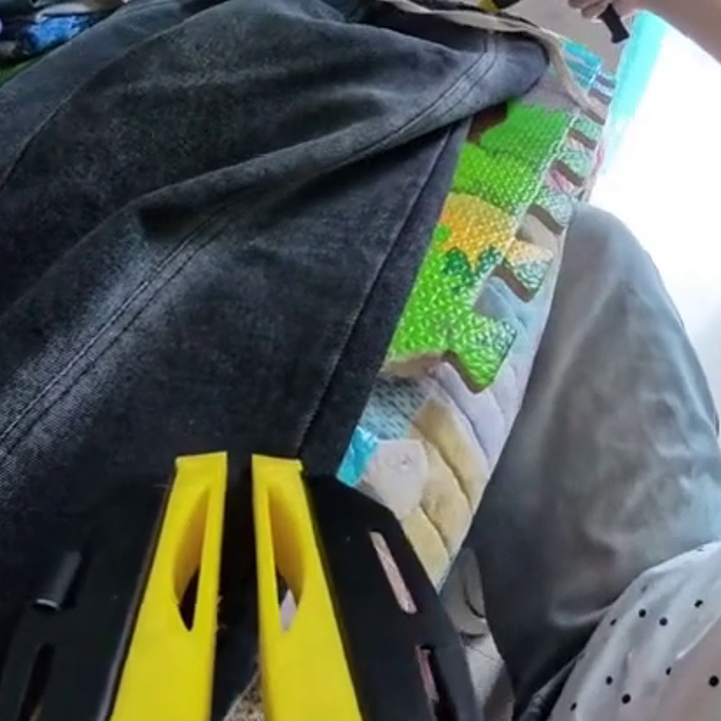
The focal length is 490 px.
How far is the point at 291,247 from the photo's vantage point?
271mm

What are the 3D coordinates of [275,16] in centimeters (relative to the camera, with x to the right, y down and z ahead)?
(-4.3, -23.2, 29.0)

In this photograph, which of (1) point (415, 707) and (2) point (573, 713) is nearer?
(1) point (415, 707)

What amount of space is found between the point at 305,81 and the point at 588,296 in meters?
0.339

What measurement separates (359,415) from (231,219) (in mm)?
139

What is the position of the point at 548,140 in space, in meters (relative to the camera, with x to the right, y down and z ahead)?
(0.168, -0.192, 0.408)

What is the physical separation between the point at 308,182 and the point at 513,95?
0.829 ft

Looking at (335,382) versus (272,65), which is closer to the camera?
(335,382)

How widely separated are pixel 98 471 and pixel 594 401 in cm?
43.7

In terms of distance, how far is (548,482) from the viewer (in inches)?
18.36

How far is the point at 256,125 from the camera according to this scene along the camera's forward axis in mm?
288

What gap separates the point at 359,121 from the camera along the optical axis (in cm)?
30.7

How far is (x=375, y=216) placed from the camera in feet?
0.958

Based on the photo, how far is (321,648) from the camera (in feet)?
0.226

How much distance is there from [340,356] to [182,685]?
18.3cm

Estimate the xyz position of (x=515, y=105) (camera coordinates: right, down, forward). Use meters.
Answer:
(0.152, -0.238, 0.435)

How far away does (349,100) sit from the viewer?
0.307m

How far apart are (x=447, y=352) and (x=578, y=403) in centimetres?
27.9

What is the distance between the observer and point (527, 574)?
454 millimetres

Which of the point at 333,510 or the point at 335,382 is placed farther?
the point at 335,382

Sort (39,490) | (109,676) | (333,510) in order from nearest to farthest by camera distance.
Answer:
1. (109,676)
2. (333,510)
3. (39,490)

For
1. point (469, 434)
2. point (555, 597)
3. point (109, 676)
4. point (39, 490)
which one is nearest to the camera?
point (109, 676)

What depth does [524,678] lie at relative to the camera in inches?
16.62
